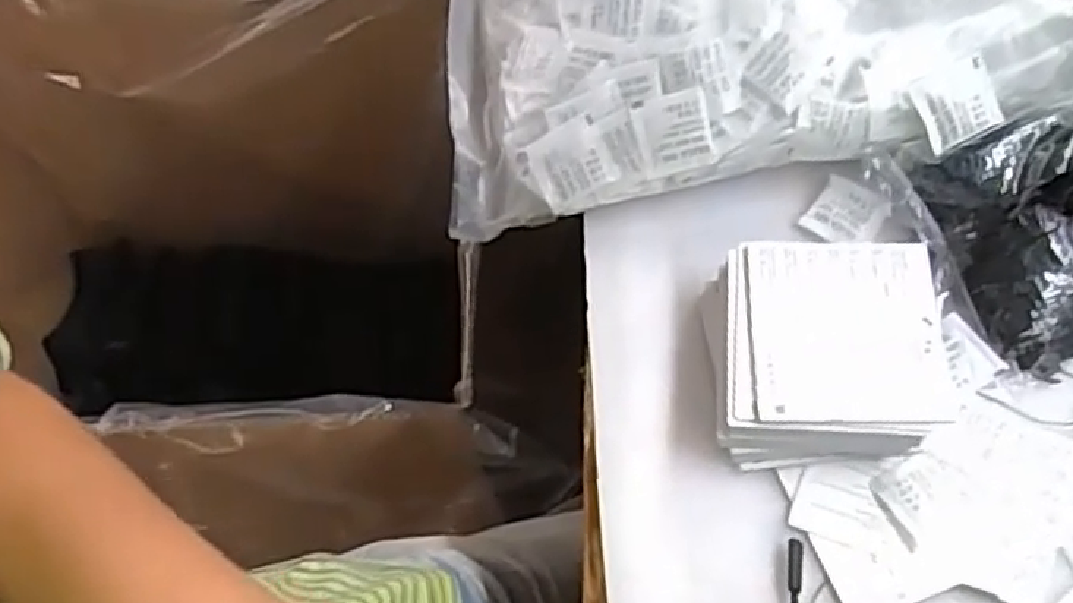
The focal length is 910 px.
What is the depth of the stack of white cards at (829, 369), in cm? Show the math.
Edge pixels: (709, 351), (947, 353)
True size: about 11.7 cm
Apparent size = sqrt((947 - 709)^2 + (353 - 351)^2) = 238 px
Distance = focal length * true size / apparent size = 910 * 11.7 / 238 = 44.7 cm
